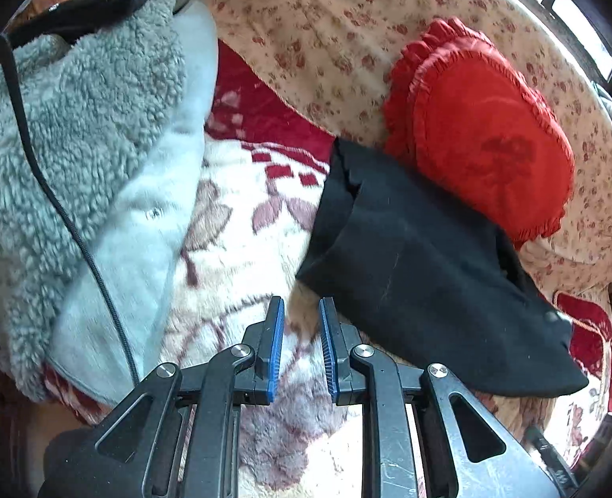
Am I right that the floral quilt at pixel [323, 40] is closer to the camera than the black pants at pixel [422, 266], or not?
no
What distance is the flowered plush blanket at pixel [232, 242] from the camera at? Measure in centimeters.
18.0
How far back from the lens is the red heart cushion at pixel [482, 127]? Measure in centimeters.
24.4
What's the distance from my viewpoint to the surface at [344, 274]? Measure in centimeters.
15.8
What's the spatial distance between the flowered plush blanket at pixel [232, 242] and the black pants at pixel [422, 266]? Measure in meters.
0.146
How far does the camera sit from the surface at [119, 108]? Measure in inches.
5.1
